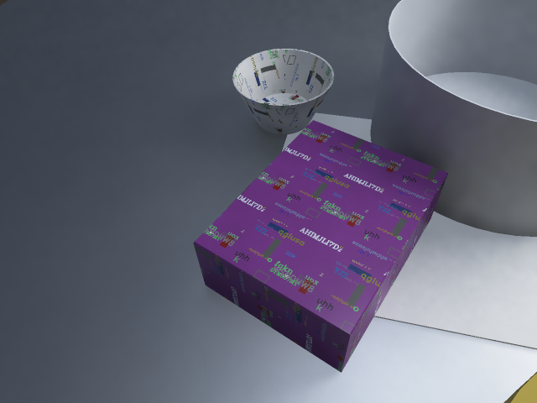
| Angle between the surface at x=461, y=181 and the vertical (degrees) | 0 |
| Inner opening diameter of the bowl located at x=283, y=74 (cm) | 9 |
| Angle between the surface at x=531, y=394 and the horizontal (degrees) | 0 |
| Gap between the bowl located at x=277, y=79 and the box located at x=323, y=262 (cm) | 3 |
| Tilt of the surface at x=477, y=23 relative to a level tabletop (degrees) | 90 |
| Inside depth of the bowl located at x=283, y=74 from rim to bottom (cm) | 4 |
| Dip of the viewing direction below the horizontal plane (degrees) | 49 |
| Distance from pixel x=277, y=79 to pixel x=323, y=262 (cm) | 25 |
